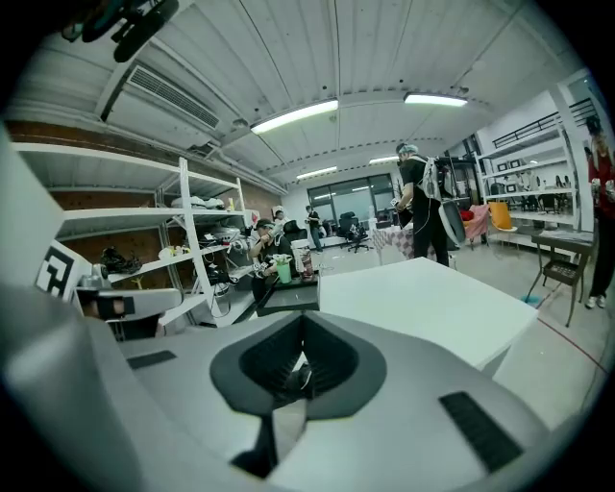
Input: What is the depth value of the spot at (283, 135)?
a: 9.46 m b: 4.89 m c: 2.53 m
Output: c
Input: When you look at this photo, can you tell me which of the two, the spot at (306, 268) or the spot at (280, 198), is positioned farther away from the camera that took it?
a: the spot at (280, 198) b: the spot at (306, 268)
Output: a
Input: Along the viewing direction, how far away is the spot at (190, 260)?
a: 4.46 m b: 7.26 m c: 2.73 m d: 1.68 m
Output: d
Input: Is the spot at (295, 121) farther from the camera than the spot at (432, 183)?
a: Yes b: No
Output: a
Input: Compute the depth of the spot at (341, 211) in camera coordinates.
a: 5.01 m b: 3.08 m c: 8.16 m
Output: a
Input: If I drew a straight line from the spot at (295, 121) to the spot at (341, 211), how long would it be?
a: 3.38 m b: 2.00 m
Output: a
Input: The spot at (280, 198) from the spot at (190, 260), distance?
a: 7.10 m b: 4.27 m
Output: b
